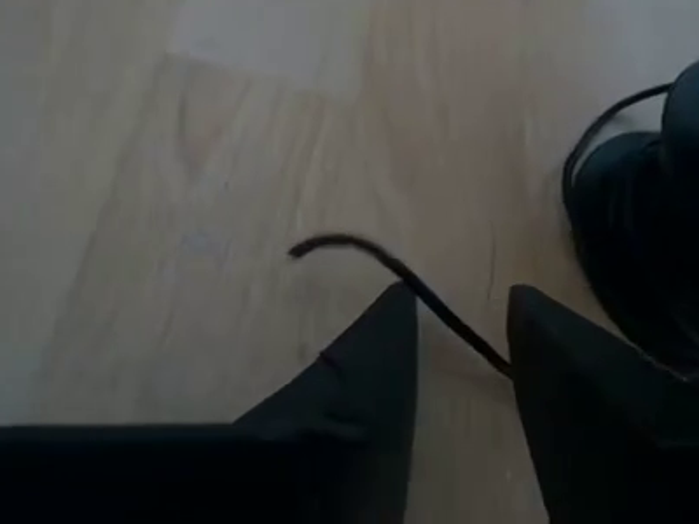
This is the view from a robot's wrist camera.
Prompt: Find the left/right offset of the small black spool relative to the tips of the gripper.
Response: 1.6 in to the right.

Prompt: Along the approach axis only, how far from the fingertips to the small black spool?
Response: 0.4 in.

Prompt: Determine the vertical component, in the gripper camera image, of the small black spool's offset from the gripper's pointing line.
Response: 0.6 in up.

